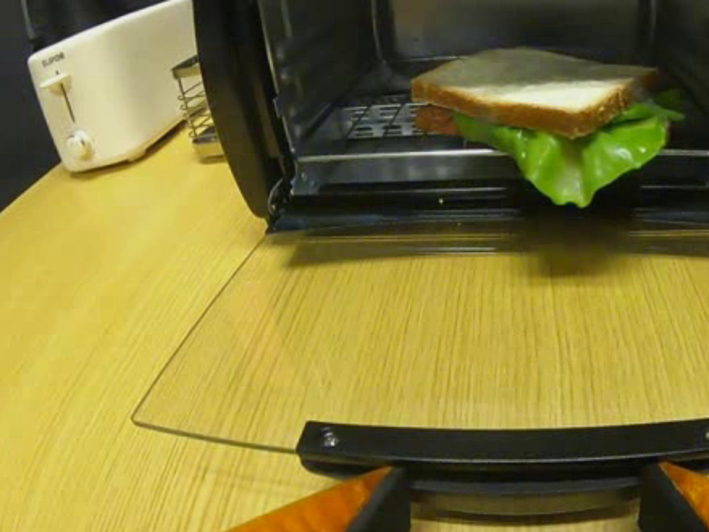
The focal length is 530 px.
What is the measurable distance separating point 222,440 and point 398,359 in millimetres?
87

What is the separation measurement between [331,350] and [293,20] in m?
0.197

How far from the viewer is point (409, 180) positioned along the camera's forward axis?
0.889 feet

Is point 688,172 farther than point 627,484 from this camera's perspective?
Yes

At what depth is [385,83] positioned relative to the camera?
0.366 meters

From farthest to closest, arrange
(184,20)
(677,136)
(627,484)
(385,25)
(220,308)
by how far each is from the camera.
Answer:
(184,20) → (385,25) → (220,308) → (677,136) → (627,484)

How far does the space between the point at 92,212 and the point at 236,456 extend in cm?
30.9

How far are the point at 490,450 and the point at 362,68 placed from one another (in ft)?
1.024

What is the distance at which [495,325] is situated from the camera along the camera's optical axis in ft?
0.715

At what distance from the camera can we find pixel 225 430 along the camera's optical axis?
207 mm

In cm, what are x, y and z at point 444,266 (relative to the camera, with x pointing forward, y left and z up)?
(25.8, -4.6, 0.0)

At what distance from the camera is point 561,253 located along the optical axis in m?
0.245

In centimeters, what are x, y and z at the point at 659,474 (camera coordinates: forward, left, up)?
(11.1, -7.8, -6.7)

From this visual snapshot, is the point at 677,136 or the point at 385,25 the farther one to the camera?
the point at 385,25

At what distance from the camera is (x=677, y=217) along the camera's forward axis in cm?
21.3

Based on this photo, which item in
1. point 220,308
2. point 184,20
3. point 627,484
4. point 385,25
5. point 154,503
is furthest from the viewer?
point 184,20

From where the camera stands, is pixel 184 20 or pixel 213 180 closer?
pixel 213 180

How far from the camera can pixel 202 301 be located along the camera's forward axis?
28.0 cm

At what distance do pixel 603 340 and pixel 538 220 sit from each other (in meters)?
0.092

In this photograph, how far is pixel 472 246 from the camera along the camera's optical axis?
26.5 centimetres

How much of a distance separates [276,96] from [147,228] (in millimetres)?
164

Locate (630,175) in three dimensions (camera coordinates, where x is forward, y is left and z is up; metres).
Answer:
(0.222, -0.133, 0.052)

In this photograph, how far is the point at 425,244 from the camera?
275 millimetres
